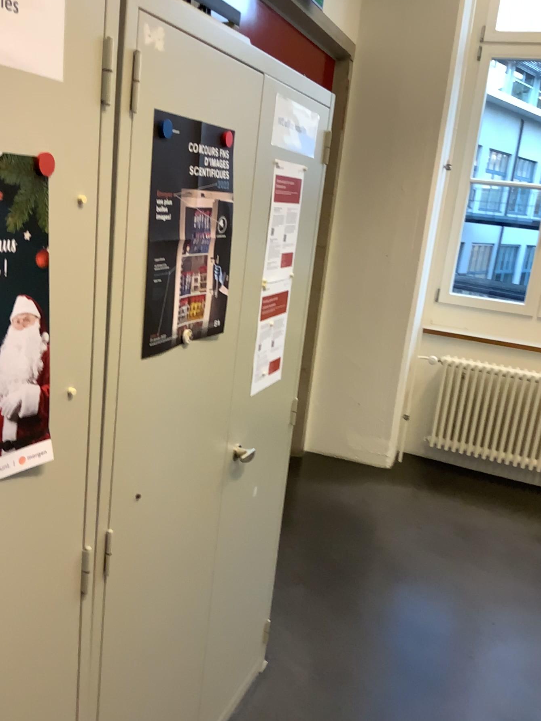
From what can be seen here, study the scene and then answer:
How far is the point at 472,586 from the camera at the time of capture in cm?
288

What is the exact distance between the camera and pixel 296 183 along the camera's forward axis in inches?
66.2

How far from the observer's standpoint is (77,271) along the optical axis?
3.08 feet

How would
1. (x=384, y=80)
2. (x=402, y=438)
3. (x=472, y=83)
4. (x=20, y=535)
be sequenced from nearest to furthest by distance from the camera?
(x=20, y=535)
(x=384, y=80)
(x=472, y=83)
(x=402, y=438)

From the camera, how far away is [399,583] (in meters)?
2.84

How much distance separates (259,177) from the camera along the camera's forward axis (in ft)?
4.91

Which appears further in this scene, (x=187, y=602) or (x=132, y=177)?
(x=187, y=602)

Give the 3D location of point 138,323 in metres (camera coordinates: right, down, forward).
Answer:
(-0.23, -0.07, 1.12)

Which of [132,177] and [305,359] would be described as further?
[305,359]

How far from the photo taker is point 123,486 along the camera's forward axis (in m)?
1.19

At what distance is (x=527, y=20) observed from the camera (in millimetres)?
3799

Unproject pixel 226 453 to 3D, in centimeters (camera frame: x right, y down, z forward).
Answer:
(-11, 23, 161)

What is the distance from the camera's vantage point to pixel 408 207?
3.71 m

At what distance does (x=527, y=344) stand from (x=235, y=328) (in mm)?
2974

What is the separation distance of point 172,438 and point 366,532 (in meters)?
2.17

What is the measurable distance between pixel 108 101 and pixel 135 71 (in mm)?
92

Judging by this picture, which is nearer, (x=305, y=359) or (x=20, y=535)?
(x=20, y=535)

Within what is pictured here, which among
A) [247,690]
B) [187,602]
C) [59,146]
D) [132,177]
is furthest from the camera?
[247,690]

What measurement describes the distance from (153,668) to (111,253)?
3.25 feet

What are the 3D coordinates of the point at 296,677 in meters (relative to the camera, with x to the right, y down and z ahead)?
(0.09, 1.09, 2.23)

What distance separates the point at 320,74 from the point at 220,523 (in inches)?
100

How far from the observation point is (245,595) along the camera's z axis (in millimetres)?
2018

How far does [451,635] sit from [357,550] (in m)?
0.65
